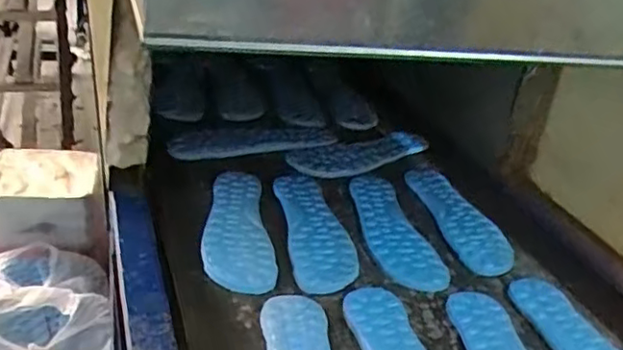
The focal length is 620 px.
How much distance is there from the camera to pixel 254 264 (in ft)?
2.198

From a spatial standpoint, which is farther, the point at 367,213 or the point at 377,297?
the point at 367,213

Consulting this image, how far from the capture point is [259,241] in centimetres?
70.4

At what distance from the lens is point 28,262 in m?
1.370

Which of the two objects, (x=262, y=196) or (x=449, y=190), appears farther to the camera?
(x=449, y=190)

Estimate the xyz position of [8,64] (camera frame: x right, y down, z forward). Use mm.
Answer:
(-1262, -458, 2584)

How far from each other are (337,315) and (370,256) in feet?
0.400

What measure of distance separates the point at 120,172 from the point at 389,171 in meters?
0.394

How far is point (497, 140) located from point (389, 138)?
170 millimetres

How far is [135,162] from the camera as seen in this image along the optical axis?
0.738 m

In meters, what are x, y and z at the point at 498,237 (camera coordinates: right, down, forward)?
(0.237, 0.078, 0.787)

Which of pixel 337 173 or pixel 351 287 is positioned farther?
pixel 337 173

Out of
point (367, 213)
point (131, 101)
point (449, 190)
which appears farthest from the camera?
point (449, 190)

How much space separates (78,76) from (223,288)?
205.3 centimetres

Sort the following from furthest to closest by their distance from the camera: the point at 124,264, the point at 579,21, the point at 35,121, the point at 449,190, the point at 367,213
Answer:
the point at 35,121, the point at 449,190, the point at 367,213, the point at 124,264, the point at 579,21

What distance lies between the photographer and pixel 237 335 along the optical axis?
0.587 m

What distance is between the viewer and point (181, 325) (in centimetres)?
58.3

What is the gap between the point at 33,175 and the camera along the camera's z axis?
1.423 m

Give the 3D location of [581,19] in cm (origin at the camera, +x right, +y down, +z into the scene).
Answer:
(23.9, -13.7, 55.1)

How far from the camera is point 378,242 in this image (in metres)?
0.748

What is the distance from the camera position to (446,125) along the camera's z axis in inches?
39.34

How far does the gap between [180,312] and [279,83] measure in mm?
455

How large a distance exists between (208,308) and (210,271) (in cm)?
5.8
